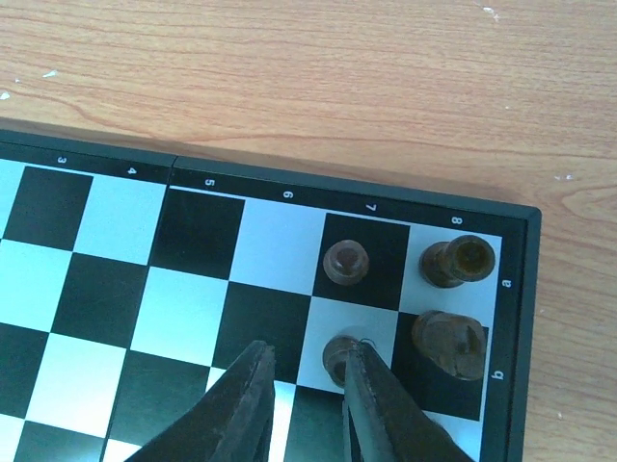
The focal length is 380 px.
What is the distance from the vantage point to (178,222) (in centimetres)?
14.7

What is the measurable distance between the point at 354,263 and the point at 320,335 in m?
0.037

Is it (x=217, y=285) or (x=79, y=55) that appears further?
(x=79, y=55)

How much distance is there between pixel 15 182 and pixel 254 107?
10.4 cm

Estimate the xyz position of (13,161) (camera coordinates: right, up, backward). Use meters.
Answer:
(-0.124, 0.029, -0.157)

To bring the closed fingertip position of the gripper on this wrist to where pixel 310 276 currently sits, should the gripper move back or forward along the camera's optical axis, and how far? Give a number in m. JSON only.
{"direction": "forward", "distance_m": 0.044}

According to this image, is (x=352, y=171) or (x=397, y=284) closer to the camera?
(x=397, y=284)

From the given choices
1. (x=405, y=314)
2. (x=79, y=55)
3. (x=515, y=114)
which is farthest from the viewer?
(x=79, y=55)

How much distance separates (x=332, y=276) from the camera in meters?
0.126

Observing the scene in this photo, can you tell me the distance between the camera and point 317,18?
17.5 cm

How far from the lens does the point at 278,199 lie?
0.145 m

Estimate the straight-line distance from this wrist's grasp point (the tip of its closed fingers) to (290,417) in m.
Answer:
0.048

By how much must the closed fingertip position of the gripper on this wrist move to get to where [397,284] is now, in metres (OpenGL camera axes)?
(0.031, 0.014, -0.041)

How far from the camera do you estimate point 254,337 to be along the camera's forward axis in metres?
0.137

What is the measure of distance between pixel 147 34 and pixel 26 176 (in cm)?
8.7

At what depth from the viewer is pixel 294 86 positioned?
0.170 m

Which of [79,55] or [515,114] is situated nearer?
[515,114]

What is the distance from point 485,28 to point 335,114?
78mm

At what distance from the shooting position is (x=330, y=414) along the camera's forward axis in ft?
0.428

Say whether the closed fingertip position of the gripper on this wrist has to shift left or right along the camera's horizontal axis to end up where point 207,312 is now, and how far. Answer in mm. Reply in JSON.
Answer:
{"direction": "left", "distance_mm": 39}

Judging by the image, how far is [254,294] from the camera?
0.458 ft

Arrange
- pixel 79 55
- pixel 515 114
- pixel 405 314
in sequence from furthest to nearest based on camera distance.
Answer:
pixel 79 55
pixel 515 114
pixel 405 314

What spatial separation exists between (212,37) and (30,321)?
0.146 meters

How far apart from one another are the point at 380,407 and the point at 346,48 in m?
0.158

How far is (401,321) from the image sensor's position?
13.4 centimetres

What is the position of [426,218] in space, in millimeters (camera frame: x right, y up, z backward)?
(43, 5, -139)

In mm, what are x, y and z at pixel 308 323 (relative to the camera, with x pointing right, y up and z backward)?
(0, -34, -136)
